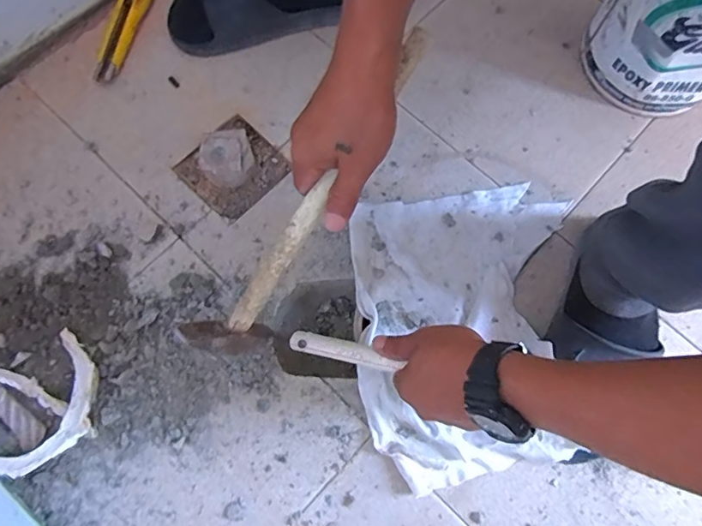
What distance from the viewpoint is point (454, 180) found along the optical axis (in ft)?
1.925

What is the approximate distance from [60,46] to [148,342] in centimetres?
41.1

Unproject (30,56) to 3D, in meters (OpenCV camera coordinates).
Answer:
(-0.400, -0.258, 0.636)

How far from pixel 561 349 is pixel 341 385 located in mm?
222

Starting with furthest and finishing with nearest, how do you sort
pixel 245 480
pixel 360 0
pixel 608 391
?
pixel 245 480, pixel 360 0, pixel 608 391

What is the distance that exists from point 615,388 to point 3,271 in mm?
608

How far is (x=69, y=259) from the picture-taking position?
1.856 ft

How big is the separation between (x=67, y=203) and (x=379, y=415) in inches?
16.82

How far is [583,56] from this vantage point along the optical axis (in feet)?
2.083

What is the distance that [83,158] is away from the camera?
1.972 feet

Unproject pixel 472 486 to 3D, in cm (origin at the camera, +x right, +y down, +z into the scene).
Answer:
(12.1, 22.2, 49.8)

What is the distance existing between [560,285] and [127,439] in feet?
1.581

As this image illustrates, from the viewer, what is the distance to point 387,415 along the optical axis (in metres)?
0.508

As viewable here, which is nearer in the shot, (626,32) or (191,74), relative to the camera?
(626,32)

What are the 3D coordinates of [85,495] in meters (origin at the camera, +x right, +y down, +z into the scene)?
(-0.261, 0.229, 0.498)

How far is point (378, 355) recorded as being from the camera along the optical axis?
482 mm

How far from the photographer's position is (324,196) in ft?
1.386

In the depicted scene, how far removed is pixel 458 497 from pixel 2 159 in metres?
0.643

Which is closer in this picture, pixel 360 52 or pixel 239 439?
pixel 360 52

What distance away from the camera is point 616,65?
22.70 inches

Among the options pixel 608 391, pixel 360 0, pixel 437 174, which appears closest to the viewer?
pixel 608 391

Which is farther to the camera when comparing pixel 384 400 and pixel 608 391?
pixel 384 400

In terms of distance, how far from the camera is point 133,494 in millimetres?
498
